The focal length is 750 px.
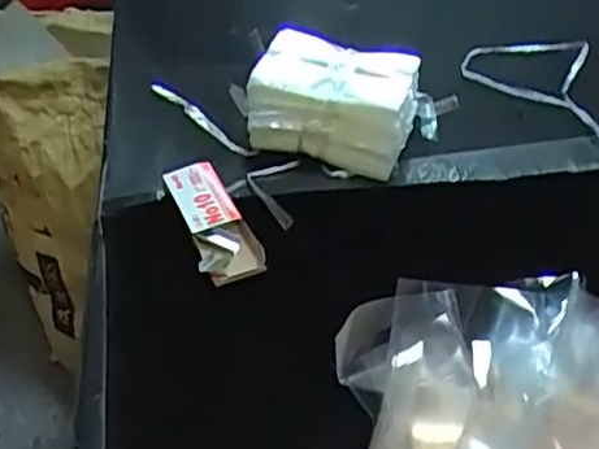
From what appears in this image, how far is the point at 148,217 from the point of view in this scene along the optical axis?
434mm

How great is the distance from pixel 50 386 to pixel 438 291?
40.76 inches

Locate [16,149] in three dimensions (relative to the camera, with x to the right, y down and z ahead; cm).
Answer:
(-34.7, -9.2, 93.5)

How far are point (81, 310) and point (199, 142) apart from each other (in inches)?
23.25

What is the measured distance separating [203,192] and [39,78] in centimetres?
56.1

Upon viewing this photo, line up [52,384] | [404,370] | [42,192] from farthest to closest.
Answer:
[52,384]
[42,192]
[404,370]

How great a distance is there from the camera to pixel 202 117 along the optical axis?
485mm

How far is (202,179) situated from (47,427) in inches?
32.21

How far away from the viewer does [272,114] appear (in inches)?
17.97

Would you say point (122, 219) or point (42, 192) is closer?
point (122, 219)

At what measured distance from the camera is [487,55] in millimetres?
561

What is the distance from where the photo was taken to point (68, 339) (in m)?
1.095

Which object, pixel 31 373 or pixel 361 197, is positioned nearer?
pixel 361 197

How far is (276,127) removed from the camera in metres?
0.458

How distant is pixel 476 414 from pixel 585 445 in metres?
0.047

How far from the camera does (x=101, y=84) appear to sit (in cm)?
93.8

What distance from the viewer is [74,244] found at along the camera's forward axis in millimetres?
927

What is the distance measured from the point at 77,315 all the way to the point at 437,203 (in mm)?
702

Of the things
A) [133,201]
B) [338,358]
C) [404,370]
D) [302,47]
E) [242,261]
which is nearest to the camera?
[404,370]

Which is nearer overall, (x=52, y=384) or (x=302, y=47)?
(x=302, y=47)

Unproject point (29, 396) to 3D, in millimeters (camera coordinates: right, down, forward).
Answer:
(-423, 270, 1193)

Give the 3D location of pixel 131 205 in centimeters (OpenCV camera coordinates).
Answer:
(-9.7, -1.1, 44.1)

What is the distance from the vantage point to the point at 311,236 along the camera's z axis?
0.438 metres
